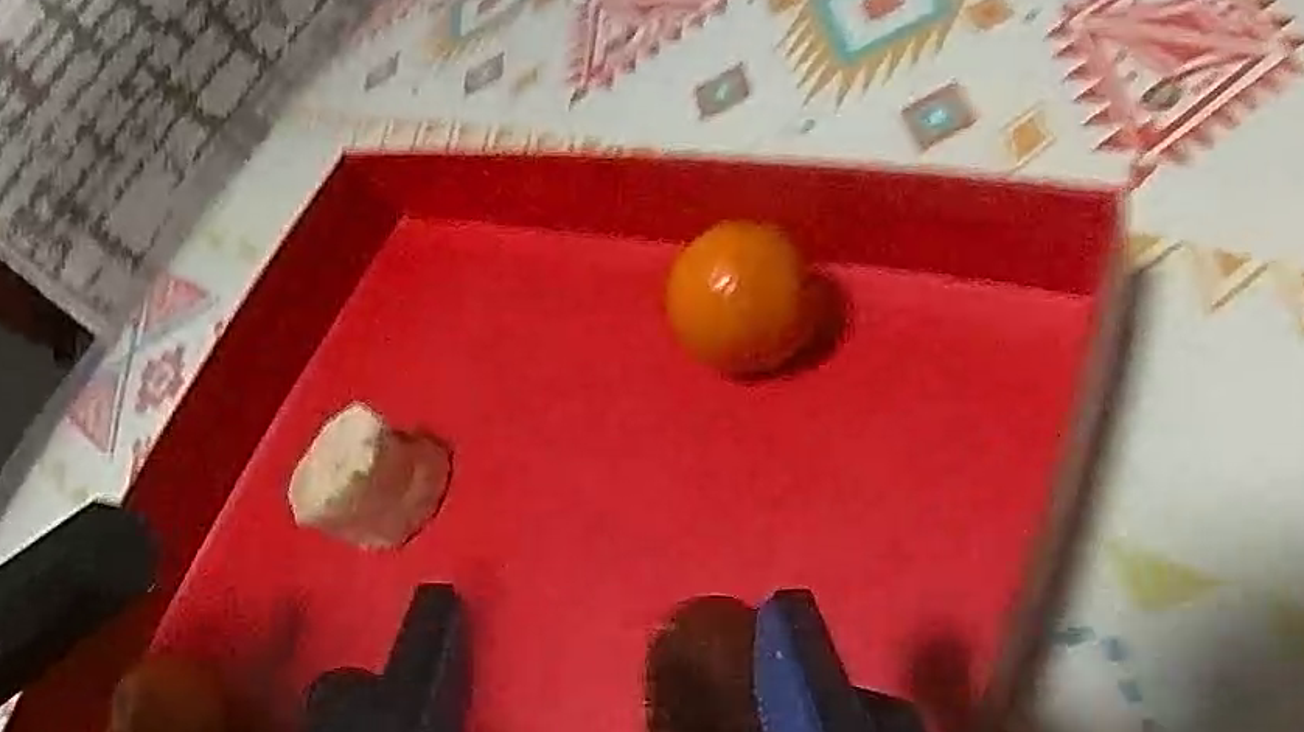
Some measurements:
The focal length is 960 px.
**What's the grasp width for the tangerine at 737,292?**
roughly 2.9 centimetres

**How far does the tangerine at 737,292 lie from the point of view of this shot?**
roughly 18.6 centimetres

